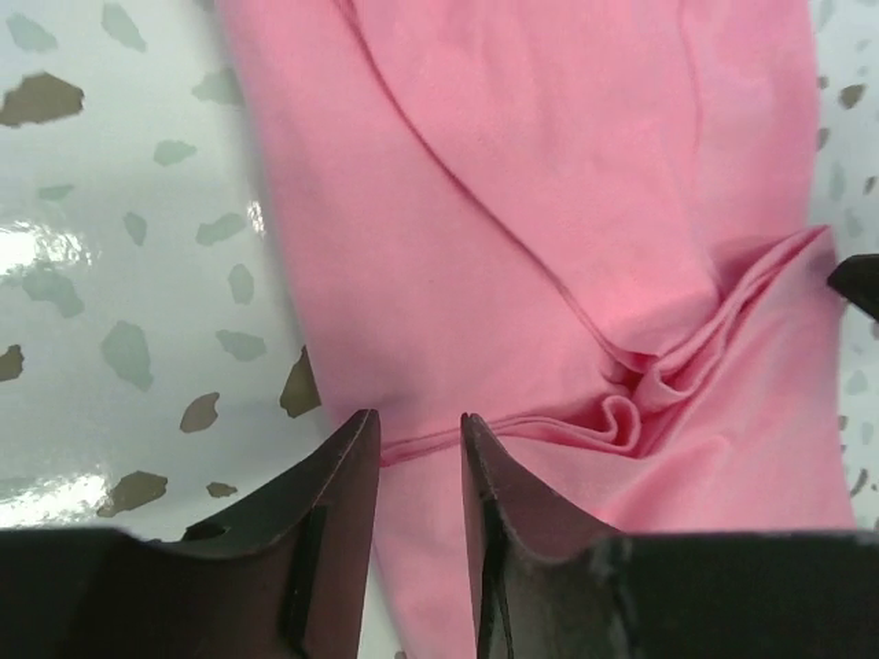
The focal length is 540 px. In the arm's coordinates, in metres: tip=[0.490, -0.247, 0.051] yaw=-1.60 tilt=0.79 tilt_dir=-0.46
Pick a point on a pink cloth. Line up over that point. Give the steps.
Pink cloth: pixel (539, 199)
Going straight down, the gripper lands at: (387, 397)
Offset right in the image ≈ 0.052 m
Offset up in the image ≈ 0.065 m
Image right, in the arm's axes = (cos(yaw), sin(yaw)) = (cos(-1.60), sin(-1.60)) = (-0.029, -1.000)
Image up, in the arm's axes = (-sin(yaw), cos(yaw)) = (1.000, -0.029)
Move = offset right × image right + offset up × image up = 0.052 × (-0.029, -1.000) + 0.065 × (1.000, -0.029) = (0.063, -0.054) m
Target = tip + move = (0.490, -0.247) + (0.063, -0.054) = (0.553, -0.301) m
Length of the move = √(0.063² + (-0.054)²) = 0.083 m
Lined up to begin with (within 0.02 m)? 0.083 ≥ 0.02, so no
